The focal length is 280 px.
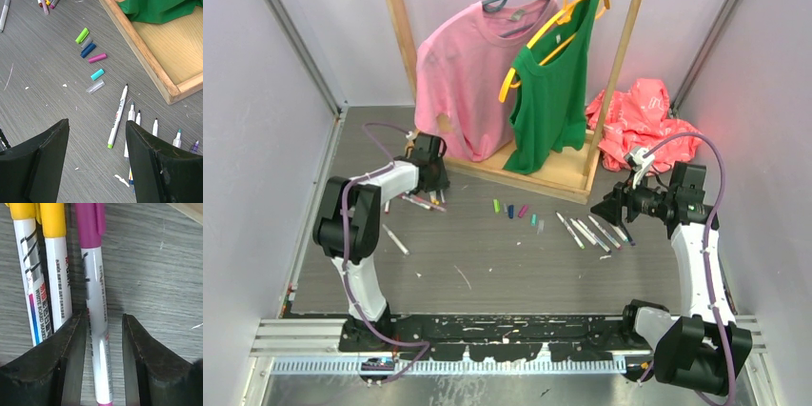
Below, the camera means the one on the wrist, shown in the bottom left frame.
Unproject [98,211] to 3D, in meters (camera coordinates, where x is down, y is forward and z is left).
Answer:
(-0.042, 0.124, 0.001)

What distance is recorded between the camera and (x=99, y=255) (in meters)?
0.134

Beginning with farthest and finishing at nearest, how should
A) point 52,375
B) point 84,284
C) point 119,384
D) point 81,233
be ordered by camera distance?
point 119,384 → point 84,284 → point 81,233 → point 52,375

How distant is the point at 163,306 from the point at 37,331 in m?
0.071

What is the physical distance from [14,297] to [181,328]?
0.098 meters

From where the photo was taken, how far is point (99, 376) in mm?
159

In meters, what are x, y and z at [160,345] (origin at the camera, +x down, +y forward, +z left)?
(0.014, 0.097, -0.020)

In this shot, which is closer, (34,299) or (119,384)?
(34,299)

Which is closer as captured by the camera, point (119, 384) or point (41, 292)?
point (41, 292)

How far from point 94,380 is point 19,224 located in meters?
0.101

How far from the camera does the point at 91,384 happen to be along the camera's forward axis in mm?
173

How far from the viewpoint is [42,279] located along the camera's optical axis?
0.453 ft

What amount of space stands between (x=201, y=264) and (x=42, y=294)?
0.088 m

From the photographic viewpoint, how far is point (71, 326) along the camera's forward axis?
0.118 m

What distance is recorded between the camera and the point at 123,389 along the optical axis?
6.99 inches

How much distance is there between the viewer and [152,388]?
50 mm

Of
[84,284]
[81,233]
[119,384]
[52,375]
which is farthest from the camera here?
[119,384]

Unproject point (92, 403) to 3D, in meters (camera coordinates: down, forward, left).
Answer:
(0.062, 0.178, 0.006)

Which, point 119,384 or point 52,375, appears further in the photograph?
point 119,384

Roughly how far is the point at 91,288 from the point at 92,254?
0.057 feet

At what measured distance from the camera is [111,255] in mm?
145

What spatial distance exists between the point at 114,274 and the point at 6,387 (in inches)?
4.34

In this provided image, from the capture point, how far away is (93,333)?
14.9 centimetres
